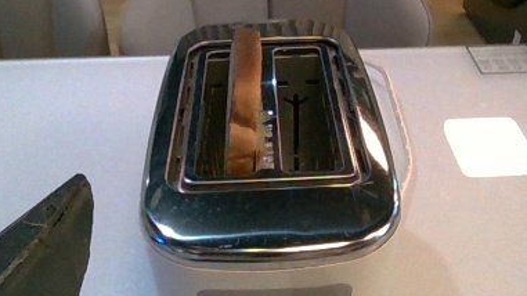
Is the arm lined up on the bread at [244, 100], give or take 5 centimeters? no
Lateral shift needed to align the end effector with the toaster at [266, 222] in cm? No need to be exact. Tell me briefly. 1 centimeter to the left or so.
fingertips to the toaster at [266, 222], forward component along the approach axis only in cm? No need to be exact. Tell me briefly. Around 14 centimeters to go.
how far do I still have to push forward to be even with the bread at [244, 100]
(Unit: cm) No need to be exact. Tell me briefly. It's 21 centimeters.
From the wrist camera's point of view, how high or low is the toaster at [266, 222] relative to the gripper's aim in cm? No need to be exact. Tell me briefly. Shift 14 centimeters down to line up.
